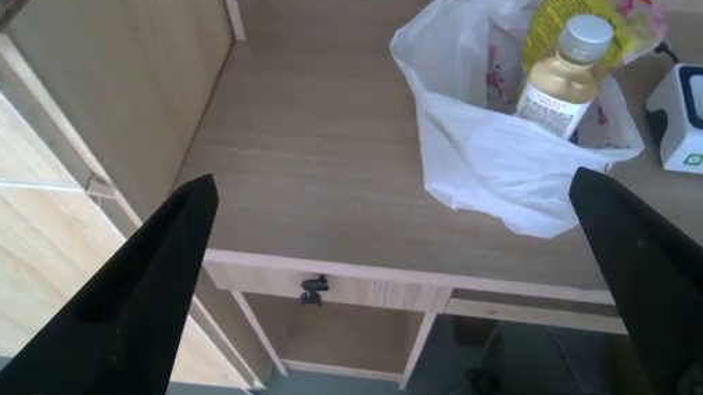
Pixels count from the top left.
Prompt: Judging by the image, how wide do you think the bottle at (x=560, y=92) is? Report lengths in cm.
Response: I'd put it at 5.4 cm.

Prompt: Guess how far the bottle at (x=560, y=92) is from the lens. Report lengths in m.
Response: The depth is 0.412 m.

